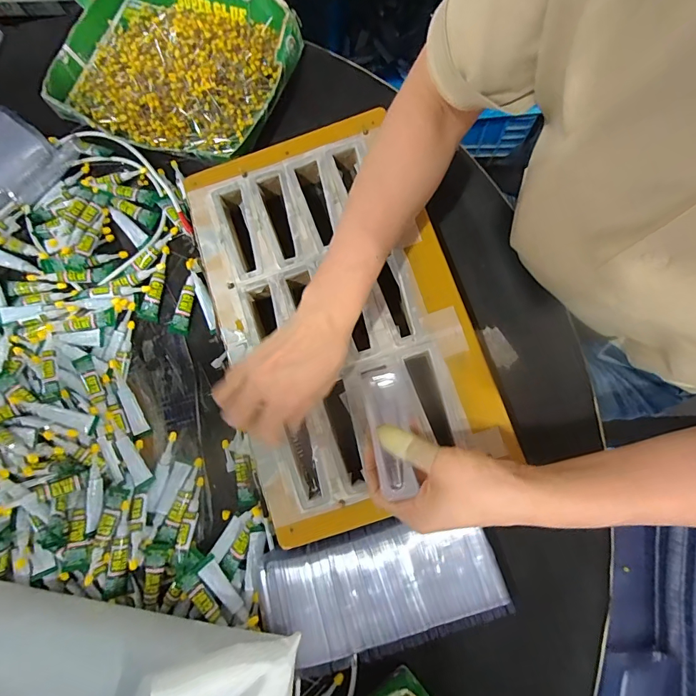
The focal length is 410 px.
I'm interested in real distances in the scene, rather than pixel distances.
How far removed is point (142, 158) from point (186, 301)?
0.183 m

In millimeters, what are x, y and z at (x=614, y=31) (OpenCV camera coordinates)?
(124, -147, 188)

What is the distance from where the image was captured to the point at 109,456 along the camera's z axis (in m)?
0.388

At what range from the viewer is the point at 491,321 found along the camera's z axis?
1.331 ft

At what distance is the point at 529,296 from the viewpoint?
0.409 metres

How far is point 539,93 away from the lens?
0.288 meters

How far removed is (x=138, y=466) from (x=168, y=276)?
0.200 meters

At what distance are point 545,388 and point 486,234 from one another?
16.9 centimetres

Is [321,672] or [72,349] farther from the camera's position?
[72,349]

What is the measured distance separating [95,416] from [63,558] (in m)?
0.125

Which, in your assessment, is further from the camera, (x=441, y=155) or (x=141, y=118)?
(x=141, y=118)

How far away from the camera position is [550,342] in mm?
400

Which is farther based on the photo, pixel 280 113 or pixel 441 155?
pixel 280 113

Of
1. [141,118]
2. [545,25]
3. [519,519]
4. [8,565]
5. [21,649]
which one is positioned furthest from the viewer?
[141,118]

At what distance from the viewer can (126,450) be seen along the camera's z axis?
392 mm

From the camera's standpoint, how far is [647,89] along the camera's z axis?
0.178 m

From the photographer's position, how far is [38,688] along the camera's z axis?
298 mm

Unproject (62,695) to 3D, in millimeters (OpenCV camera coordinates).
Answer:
(-208, 253, 295)

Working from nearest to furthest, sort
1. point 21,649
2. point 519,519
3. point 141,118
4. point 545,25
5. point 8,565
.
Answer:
point 545,25 → point 519,519 → point 21,649 → point 8,565 → point 141,118

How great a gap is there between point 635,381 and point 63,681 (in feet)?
1.912

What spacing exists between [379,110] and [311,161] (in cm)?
8.7

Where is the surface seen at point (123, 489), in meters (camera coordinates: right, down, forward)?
(-0.212, 0.134, 0.385)

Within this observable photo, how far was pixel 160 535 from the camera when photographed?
0.378 m
